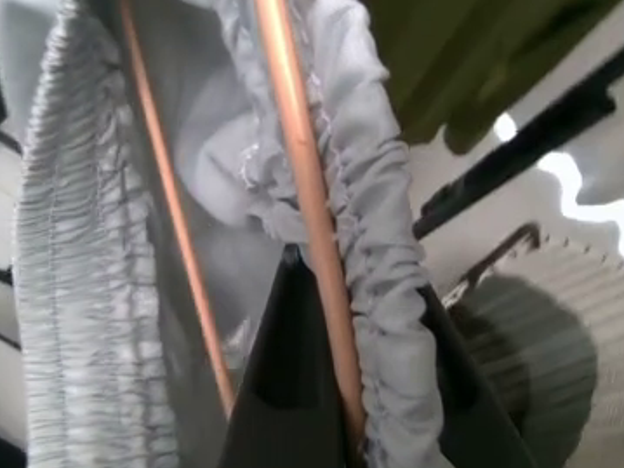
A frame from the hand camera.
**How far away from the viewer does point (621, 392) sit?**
0.86m

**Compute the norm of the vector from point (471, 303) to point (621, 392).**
0.28m

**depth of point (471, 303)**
1.04m

